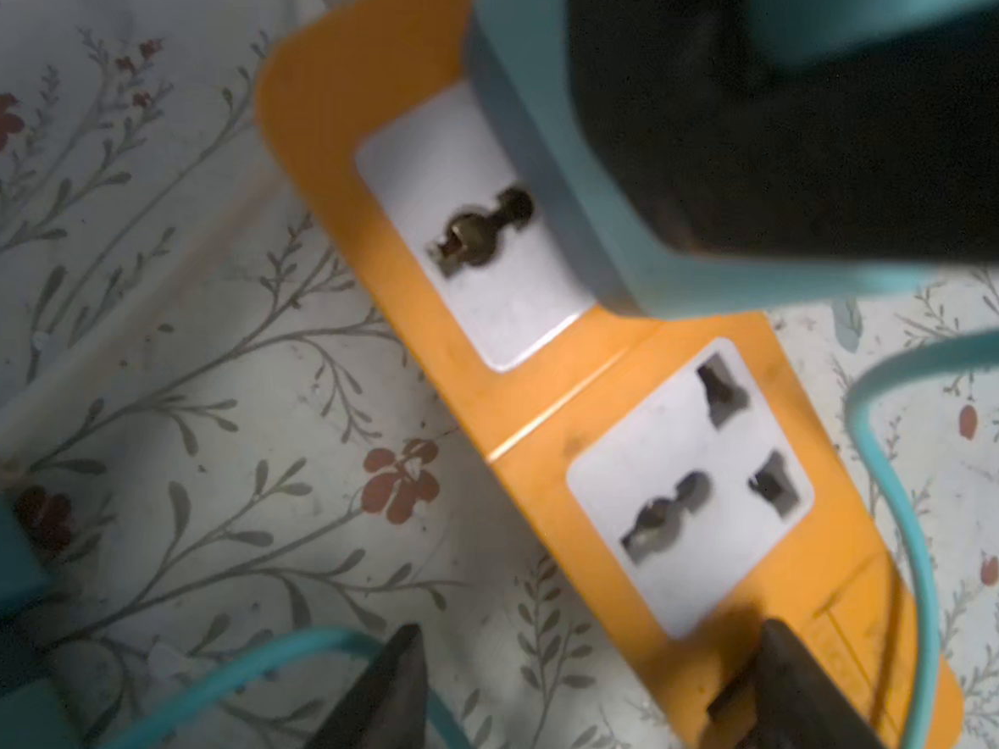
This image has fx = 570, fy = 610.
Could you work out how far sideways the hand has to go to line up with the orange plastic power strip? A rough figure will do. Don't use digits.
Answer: right: forty-eight millimetres
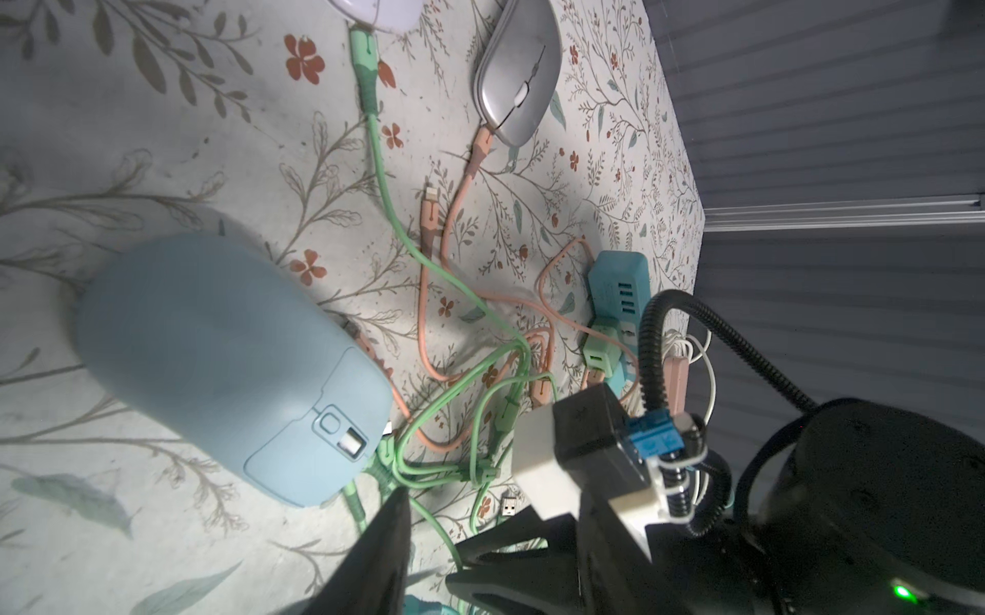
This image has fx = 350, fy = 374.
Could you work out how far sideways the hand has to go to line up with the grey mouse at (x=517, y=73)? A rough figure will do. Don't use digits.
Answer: right: sixteen millimetres
